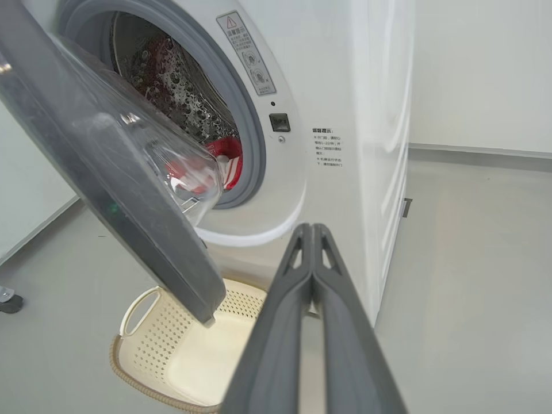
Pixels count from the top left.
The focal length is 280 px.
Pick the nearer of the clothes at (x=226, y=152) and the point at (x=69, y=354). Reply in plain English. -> Of the point at (x=69, y=354) and the clothes at (x=226, y=152), the one nearer the lens is the clothes at (x=226, y=152).
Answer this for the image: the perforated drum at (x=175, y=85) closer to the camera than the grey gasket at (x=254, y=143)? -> No
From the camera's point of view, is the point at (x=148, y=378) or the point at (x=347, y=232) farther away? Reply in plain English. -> Between the point at (x=347, y=232) and the point at (x=148, y=378), the more distant from the lens is the point at (x=148, y=378).
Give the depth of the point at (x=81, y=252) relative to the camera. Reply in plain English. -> The estimated depth of the point at (x=81, y=252) from the camera is 101.8 centimeters.
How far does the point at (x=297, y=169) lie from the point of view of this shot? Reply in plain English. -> From where the picture was taken, the point at (x=297, y=169) is about 37.6 centimeters away.
